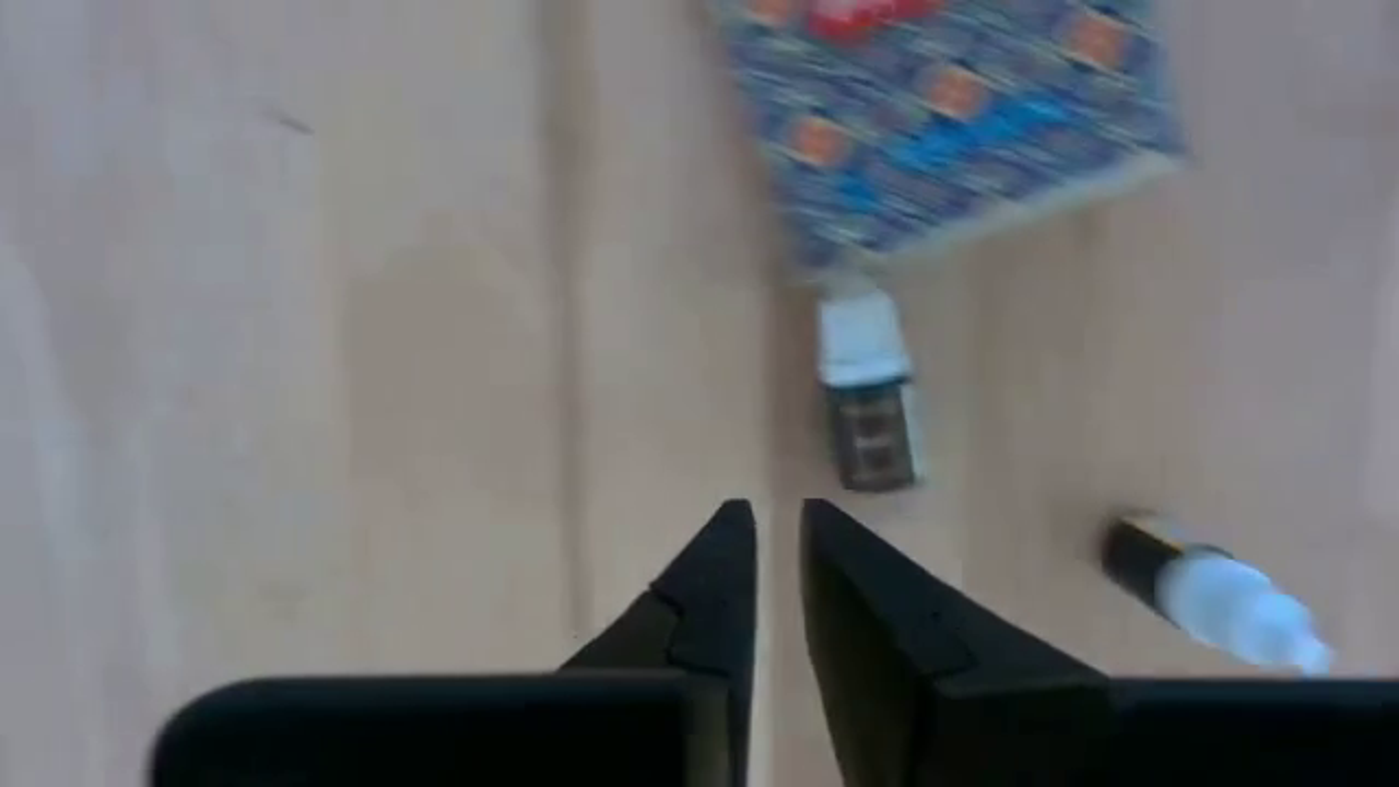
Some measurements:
Q: distance between the small white-capped bottle near x=1207, y=591 and the white cap near x=862, y=337? (Unit: mm) Format: JSON
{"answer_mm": 82}
Width across the white cap near x=862, y=337, please. (Unit: mm) Format: JSON
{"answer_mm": 17}
